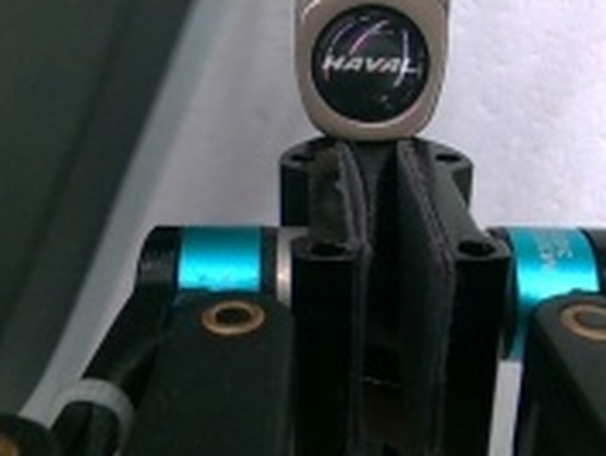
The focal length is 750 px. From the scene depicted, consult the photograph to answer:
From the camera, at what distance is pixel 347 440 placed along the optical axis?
8.2 cm

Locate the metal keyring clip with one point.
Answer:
(378, 60)

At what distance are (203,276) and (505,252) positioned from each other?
3.2cm

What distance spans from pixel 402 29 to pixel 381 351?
1.68 inches

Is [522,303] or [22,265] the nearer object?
[522,303]

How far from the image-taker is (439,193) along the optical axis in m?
0.090

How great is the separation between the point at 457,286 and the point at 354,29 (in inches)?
1.61

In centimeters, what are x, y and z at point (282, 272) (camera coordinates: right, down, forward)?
(-0.2, 0.5, 8.1)

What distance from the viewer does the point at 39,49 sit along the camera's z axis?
5.46 inches

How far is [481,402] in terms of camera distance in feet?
0.271

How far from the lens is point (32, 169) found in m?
0.142

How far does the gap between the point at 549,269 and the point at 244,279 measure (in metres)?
0.033

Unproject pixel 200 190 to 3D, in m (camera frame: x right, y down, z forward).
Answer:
(-0.019, -0.007, 0.140)

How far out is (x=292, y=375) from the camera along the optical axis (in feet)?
0.214

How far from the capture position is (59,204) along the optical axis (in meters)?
0.142

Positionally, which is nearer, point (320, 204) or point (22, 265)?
point (320, 204)

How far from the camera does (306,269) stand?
7.8cm

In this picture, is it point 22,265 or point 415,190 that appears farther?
point 22,265
